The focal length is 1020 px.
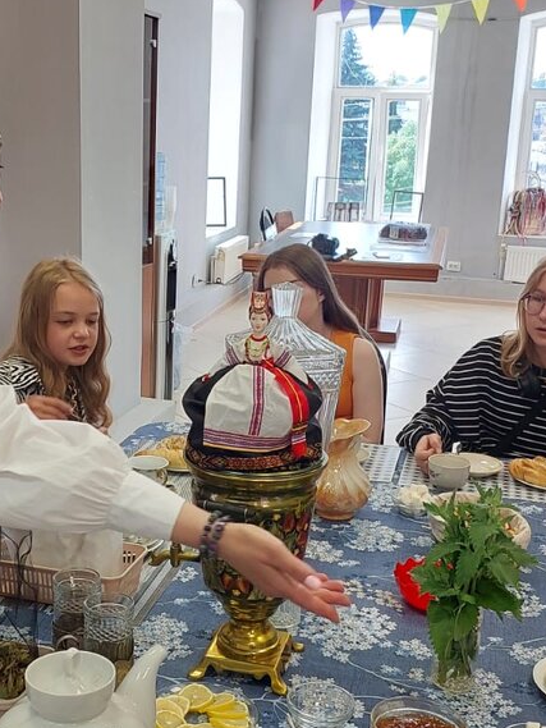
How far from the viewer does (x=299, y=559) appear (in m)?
1.21

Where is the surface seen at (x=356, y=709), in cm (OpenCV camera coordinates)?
(10, 43, 129)

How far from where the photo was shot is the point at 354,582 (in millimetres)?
1684

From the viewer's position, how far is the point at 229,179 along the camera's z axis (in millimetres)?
9166

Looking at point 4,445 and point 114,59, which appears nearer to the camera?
point 4,445

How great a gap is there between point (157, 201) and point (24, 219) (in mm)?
2719

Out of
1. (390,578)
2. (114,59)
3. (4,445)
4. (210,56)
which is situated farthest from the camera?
(210,56)

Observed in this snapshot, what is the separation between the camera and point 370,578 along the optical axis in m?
1.70

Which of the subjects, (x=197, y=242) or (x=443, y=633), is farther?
(x=197, y=242)

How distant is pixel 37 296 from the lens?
2.29 meters

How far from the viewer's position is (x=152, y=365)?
225 inches

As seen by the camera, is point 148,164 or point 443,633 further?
point 148,164

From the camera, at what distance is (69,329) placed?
229 centimetres

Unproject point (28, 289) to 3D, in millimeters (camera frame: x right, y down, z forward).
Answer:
(-565, -171, 2316)

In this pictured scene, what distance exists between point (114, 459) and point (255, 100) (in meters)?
8.81

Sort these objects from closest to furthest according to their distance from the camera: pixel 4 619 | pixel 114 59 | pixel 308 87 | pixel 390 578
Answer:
pixel 4 619
pixel 390 578
pixel 114 59
pixel 308 87

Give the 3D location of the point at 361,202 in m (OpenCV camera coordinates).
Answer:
(0.82, -1.53, 9.80)

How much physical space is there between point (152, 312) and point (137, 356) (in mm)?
1222

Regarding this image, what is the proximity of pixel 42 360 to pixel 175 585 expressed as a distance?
0.87 metres

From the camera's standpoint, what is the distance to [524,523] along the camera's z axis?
193cm

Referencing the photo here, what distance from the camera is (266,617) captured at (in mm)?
1338

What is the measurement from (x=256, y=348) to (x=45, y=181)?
107 inches

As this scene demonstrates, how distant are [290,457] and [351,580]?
0.51 m
